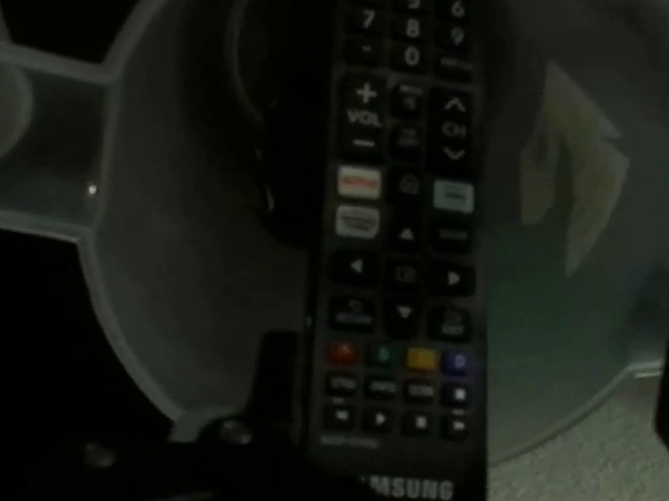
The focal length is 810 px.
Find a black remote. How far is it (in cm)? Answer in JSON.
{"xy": [393, 365], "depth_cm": 18.1}
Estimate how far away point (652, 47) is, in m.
0.155
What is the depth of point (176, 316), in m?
0.193
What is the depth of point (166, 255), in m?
0.202
